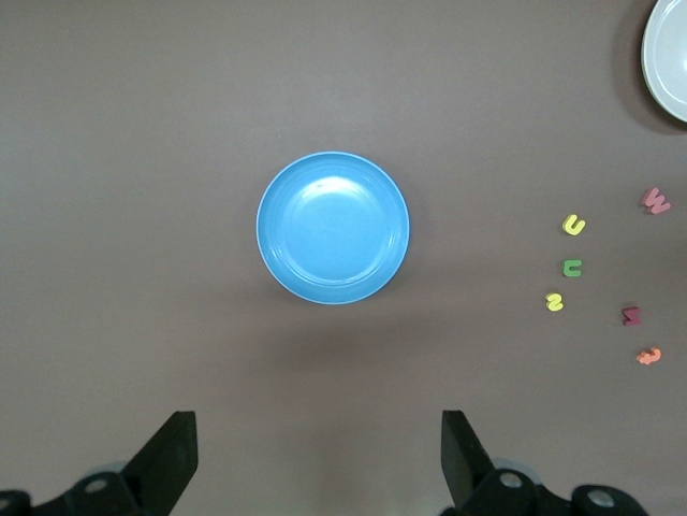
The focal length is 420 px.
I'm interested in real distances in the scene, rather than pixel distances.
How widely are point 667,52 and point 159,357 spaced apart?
778mm

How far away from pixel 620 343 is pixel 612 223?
6.93 inches

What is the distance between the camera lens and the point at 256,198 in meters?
0.55

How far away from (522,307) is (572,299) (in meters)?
0.07

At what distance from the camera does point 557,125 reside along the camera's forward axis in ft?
1.76

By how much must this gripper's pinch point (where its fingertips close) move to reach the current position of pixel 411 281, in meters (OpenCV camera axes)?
(0.099, -0.037, 0.410)

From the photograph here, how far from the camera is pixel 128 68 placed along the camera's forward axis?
1.710 ft

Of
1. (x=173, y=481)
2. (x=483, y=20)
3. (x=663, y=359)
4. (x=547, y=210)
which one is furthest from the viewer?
(x=663, y=359)

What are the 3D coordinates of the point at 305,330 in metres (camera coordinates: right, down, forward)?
(-0.058, 0.095, 0.586)

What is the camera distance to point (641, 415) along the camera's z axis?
0.61m

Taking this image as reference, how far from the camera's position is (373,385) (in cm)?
60.1

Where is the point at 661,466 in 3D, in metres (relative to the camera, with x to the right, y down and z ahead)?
(0.479, 0.309, 0.629)

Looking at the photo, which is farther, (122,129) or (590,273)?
(590,273)

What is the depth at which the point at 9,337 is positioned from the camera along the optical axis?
585 mm

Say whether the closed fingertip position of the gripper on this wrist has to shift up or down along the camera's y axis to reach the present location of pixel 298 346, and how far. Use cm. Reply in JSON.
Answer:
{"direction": "down", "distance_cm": 5.6}

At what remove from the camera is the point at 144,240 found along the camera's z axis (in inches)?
22.10

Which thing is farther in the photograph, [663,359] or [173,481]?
[663,359]

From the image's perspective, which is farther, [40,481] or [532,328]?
[40,481]

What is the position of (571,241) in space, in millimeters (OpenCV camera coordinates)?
(307, -29, 566)

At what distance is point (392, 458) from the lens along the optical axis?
623 millimetres

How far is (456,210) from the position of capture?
557 mm

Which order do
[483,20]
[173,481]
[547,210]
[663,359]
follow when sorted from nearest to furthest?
[173,481] < [483,20] < [547,210] < [663,359]

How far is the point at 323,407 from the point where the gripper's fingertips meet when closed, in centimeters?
46.8

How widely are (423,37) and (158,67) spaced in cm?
33.6

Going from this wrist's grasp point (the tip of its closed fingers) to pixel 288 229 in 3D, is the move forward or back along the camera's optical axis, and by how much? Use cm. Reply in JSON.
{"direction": "forward", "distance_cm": 39.1}

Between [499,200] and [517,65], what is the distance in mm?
171

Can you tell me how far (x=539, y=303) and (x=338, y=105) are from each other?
38.4 cm
